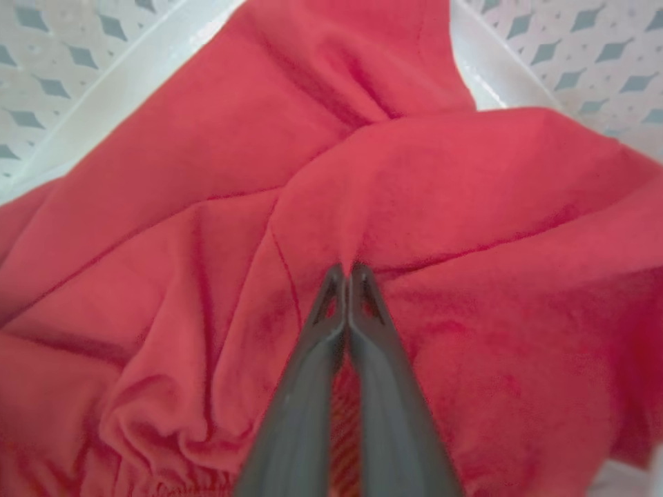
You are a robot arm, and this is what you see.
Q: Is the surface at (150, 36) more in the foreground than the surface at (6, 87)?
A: nope
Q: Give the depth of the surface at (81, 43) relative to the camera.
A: 11.5 cm
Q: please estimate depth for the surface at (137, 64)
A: 12.9 cm
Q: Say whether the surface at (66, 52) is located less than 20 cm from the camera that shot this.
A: yep
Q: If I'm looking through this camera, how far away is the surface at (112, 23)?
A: 11.8 cm
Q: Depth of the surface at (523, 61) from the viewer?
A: 12.3 cm
